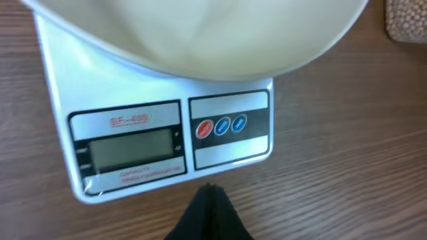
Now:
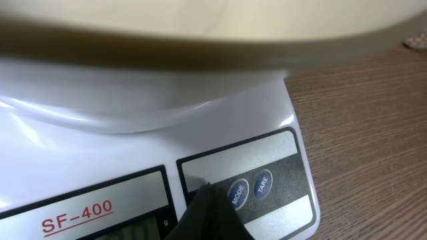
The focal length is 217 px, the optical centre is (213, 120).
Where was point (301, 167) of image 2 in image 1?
[268, 117]
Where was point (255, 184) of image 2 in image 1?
[234, 122]
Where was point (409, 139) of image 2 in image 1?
[357, 114]
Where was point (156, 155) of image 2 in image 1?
[176, 92]
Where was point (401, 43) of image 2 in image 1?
[384, 35]
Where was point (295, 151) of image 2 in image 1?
[266, 106]
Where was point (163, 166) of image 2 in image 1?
[179, 100]
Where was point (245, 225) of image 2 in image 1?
[222, 145]
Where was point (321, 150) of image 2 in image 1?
[287, 109]
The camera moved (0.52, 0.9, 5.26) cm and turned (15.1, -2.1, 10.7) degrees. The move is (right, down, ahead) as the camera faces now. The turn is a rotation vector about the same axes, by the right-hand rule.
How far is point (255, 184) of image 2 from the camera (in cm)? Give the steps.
Same point in image 1: (234, 122)
Lens distortion: small
Without the rotation = (234, 122) rotated by (-15.1, 2.1, -10.7) degrees = (248, 176)
Shift in y = 176 - 184 = -8 px, too small to triangulate
Depth by eye ≈ 10.7 cm
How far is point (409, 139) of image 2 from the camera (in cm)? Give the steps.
Same point in image 1: (357, 114)
Lens distortion: small
Without the rotation = (357, 114) rotated by (-15.1, 2.1, -10.7) degrees = (372, 143)
Shift in x = 372 - 409 = -37 px
Pixels from centre = 372 - 213 = 159 px
Depth = (focal length × move right - pixels from centre × move ahead) / shift = (217 × 0.52 - 159 × 5.26) / (-37) = (112.84 - 836.34) / (-37) = -723.5 / (-37) = 19.6 cm
